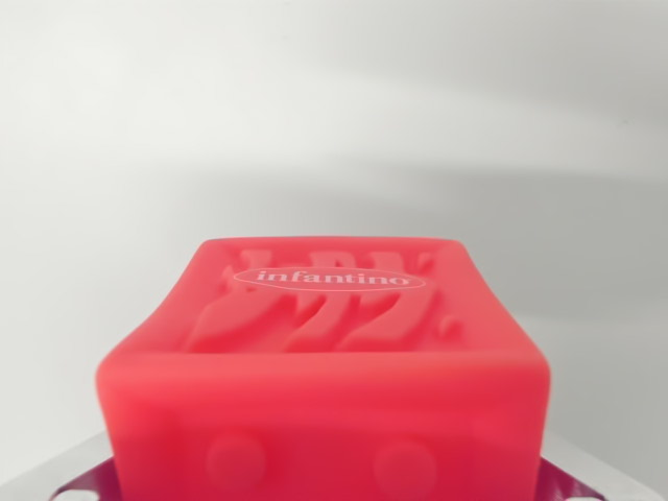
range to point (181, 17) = 188 millimeters
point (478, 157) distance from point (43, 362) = 198 millimeters
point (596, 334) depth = 222 millimeters
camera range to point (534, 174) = 203 millimeters
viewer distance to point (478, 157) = 201 millimeters
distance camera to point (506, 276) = 215 millimeters
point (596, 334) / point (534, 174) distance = 74 millimeters
